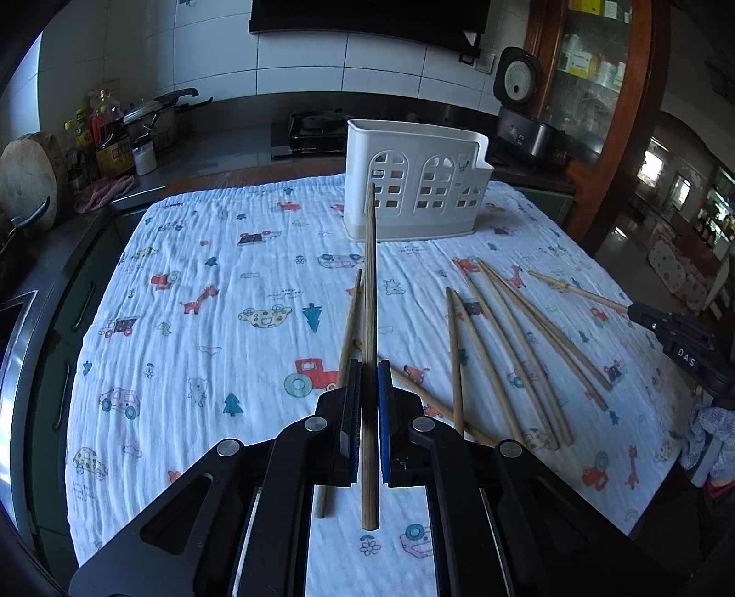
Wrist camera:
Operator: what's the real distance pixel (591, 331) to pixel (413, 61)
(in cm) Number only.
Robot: 114.9
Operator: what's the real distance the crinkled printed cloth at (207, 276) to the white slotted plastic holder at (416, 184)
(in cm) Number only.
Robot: 26.2
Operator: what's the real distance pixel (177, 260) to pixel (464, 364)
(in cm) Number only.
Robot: 34.7
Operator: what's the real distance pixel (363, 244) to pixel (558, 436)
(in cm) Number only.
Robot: 30.3
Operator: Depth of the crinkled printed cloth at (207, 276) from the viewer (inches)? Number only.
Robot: 11.1
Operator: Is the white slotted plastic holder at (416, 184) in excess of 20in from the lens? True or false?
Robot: False
